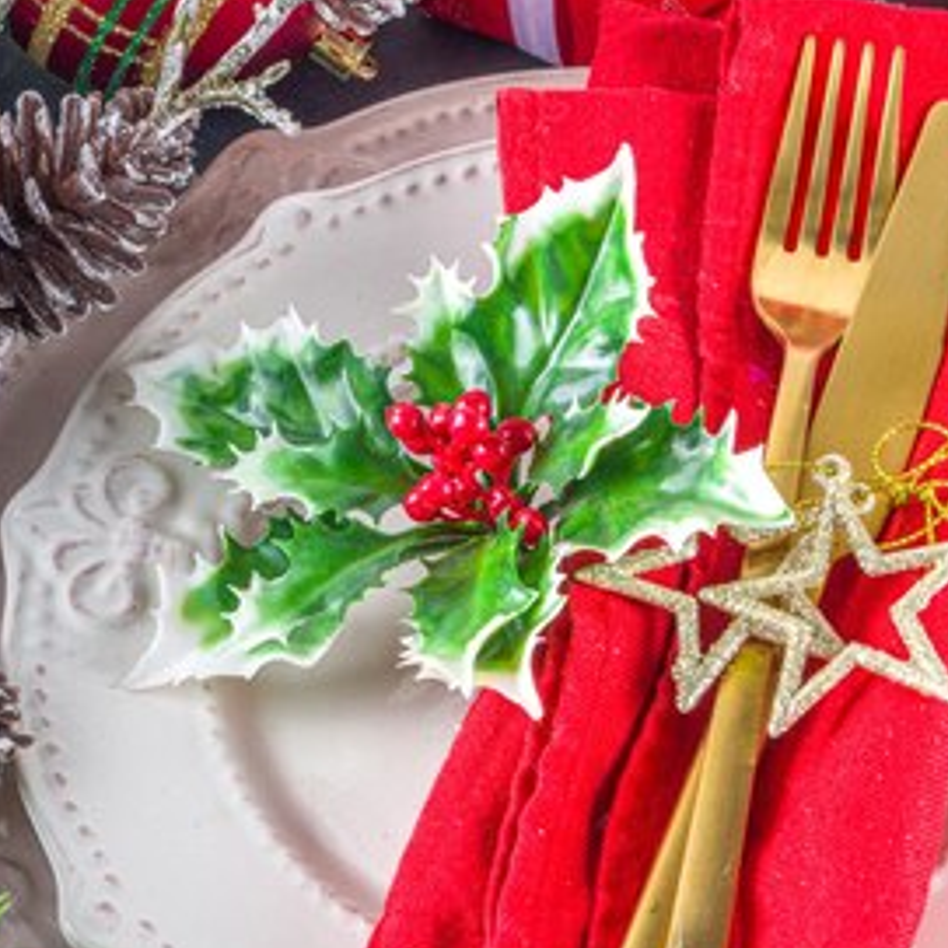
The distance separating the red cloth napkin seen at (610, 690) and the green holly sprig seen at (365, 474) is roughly 7.0 cm.
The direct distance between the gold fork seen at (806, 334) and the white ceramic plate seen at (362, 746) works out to 13.0 cm.
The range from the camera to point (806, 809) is 74.6 cm.
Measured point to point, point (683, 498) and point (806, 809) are 6.7 cm apart.
